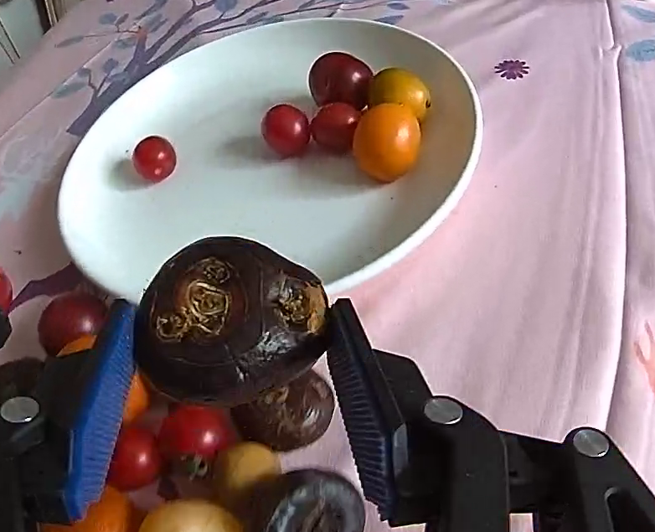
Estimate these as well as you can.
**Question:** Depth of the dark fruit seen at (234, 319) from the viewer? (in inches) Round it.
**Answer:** Roughly 4 in

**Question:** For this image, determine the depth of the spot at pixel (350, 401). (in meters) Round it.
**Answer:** Roughly 0.10 m

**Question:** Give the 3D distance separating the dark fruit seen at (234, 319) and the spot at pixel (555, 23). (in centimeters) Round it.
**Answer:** Roughly 38 cm

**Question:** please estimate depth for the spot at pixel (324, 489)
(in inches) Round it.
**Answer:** Roughly 7 in

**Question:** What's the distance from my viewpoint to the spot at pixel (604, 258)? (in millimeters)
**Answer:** Roughly 227 mm

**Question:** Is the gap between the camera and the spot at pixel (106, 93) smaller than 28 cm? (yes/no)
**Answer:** No

